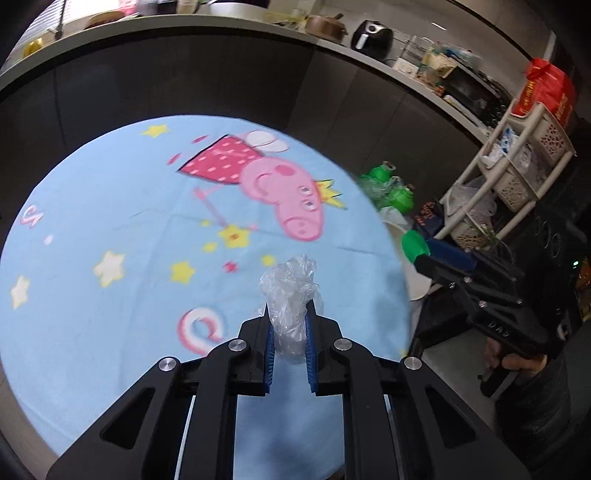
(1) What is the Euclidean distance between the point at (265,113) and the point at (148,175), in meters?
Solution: 1.173 meters.
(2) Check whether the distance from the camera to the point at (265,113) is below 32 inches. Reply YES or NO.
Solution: NO.
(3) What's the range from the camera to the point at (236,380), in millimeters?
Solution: 64 millimeters.
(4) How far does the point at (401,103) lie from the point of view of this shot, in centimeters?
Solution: 95.2 centimeters.
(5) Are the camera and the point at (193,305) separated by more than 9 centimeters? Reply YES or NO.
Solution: YES.
